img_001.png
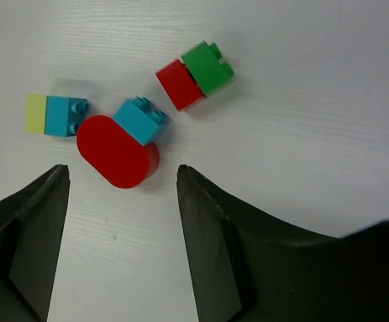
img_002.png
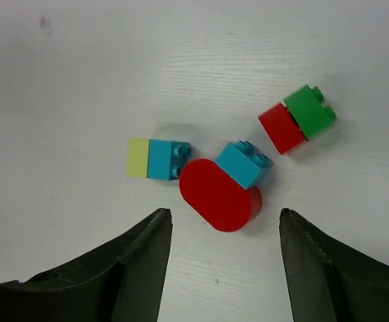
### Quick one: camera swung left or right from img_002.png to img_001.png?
Right

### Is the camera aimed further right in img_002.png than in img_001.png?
No

